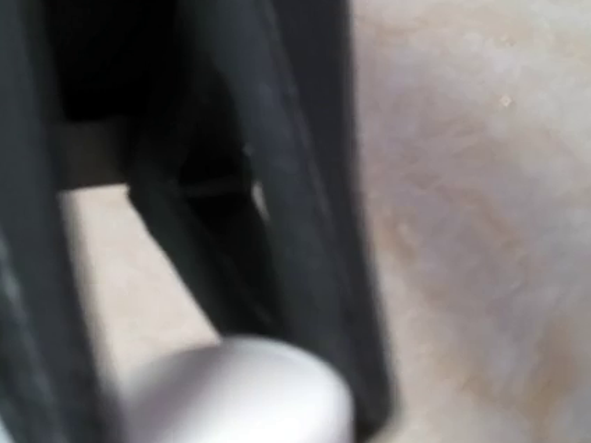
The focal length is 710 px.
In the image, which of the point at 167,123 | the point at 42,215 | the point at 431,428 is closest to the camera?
the point at 42,215

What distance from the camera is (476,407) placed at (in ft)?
1.011

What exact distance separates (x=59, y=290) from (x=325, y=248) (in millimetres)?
32

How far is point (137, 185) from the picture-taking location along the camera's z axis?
138 millimetres

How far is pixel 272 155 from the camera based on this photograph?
92 millimetres

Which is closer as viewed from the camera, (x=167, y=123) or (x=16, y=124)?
(x=16, y=124)

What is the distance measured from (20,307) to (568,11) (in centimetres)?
47.8

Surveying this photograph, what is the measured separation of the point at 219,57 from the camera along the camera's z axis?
4.05 inches

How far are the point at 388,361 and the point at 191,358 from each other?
2.3cm

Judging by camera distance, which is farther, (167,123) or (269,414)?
(167,123)

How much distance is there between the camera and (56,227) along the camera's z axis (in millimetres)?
68

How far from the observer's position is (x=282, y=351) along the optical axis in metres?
0.085

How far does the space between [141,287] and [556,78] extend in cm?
28.0

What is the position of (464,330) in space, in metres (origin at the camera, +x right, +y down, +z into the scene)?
(0.080, 0.052, 0.332)

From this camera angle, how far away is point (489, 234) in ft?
1.193

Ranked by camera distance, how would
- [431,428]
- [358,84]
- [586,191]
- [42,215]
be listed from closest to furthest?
[42,215] → [431,428] → [586,191] → [358,84]

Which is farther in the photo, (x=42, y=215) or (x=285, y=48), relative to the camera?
(x=285, y=48)

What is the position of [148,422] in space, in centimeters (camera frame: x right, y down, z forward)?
(-1.5, 2.1, 7.3)

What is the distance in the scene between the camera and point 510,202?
374 mm

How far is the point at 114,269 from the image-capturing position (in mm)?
389

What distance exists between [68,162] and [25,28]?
5.7 cm

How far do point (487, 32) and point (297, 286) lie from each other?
416 mm

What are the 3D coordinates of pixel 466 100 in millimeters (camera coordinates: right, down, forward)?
(105, -73, 426)
